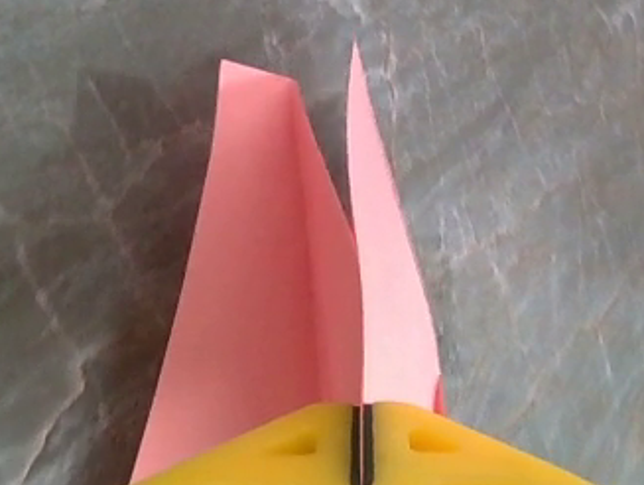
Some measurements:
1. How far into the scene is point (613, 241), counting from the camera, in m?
Approximately 0.263 m.
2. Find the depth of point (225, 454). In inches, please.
The camera is 3.1 in from point (225, 454).
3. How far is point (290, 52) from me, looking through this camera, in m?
Somewhere near 0.144 m.
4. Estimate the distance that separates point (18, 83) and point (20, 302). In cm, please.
3.1 cm or so.
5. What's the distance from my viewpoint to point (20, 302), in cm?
It's 11.4 cm away.
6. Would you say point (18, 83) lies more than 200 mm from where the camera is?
No.
